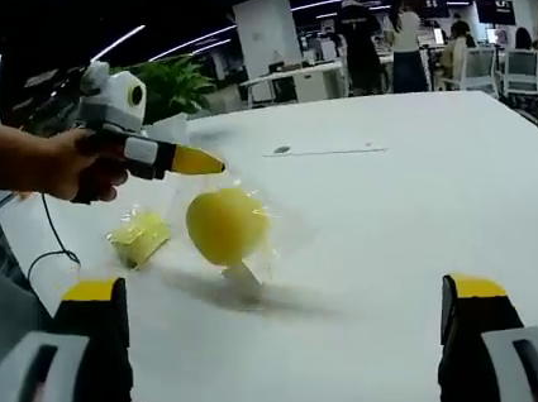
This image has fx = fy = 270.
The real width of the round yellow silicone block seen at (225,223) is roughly 8.0 centimetres.
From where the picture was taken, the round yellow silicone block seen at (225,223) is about 23.9 centimetres away.
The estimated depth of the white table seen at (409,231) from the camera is 30.3 centimetres.
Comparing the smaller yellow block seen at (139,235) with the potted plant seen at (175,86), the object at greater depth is the potted plant.
